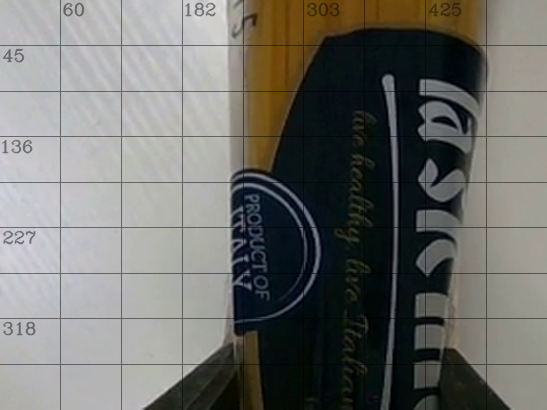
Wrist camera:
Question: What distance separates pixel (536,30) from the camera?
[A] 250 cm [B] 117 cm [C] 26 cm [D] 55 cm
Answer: [C] 26 cm

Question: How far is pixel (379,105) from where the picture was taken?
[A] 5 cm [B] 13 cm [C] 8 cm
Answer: [B] 13 cm

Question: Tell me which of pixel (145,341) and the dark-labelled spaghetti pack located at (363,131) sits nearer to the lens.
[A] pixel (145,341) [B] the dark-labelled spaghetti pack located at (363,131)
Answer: [B] the dark-labelled spaghetti pack located at (363,131)

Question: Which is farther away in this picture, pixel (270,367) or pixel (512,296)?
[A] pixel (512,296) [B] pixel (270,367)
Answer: [A] pixel (512,296)

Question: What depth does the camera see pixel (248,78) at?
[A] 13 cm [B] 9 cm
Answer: [A] 13 cm

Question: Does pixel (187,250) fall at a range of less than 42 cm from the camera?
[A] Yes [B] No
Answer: [A] Yes

